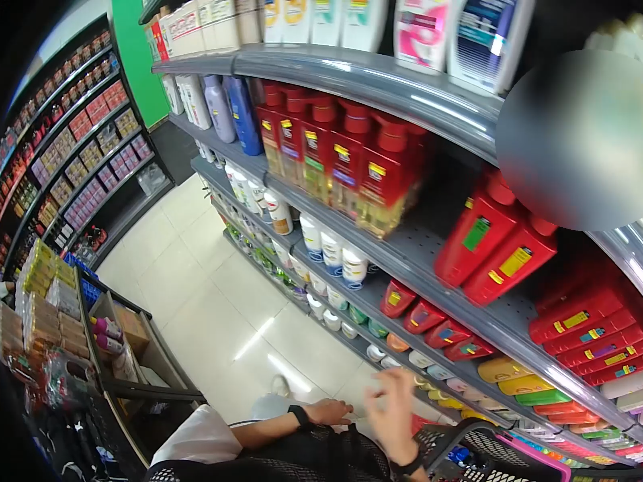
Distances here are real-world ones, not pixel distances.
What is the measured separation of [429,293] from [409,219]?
14.6cm

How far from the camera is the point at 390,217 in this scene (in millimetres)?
401

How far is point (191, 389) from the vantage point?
114.9cm

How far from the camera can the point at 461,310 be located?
0.36m

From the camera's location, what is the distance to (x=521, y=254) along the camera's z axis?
21.4 cm

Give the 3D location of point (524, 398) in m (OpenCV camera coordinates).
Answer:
(0.556, 0.457, 0.410)

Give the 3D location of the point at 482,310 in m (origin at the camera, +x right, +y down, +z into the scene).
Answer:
(0.263, 0.116, 0.332)

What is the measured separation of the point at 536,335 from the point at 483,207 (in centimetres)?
27.2

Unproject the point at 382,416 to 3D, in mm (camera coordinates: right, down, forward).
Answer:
(77, 254, 282)

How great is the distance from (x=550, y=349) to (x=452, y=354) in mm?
341

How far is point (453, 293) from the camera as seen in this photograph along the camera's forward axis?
0.35m

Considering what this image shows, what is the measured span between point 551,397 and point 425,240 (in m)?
0.56

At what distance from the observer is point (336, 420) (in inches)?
17.40

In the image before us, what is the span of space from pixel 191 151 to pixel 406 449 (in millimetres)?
1698

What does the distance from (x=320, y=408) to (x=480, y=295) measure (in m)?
0.40

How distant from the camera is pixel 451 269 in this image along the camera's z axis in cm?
34.0

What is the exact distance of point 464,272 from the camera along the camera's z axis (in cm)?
31.3

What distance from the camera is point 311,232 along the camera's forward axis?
662 millimetres
